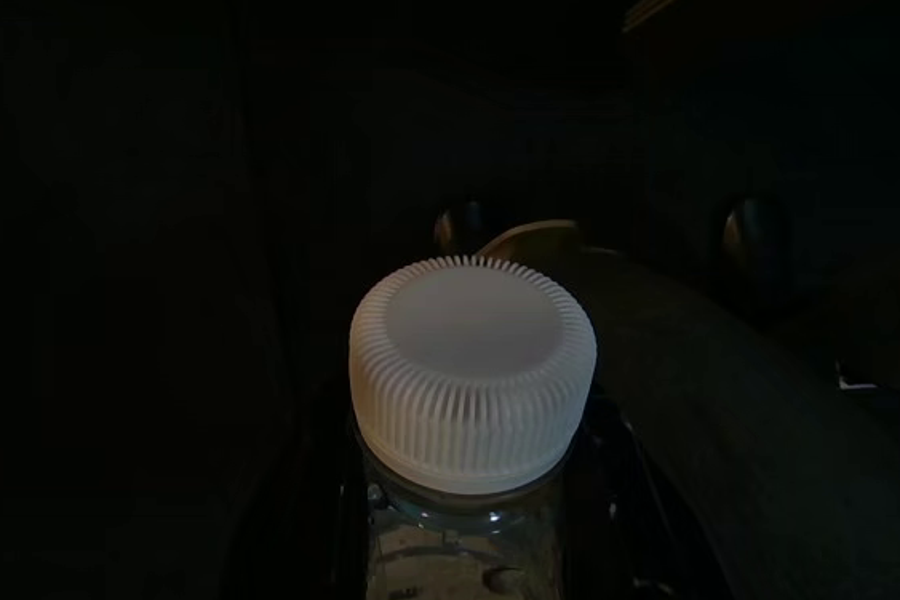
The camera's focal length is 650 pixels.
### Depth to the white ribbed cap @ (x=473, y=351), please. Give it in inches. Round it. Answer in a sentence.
The white ribbed cap @ (x=473, y=351) lies at roughly 3 inches from the camera.

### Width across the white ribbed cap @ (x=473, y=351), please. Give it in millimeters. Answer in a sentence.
The white ribbed cap @ (x=473, y=351) has a width of 28 millimeters.

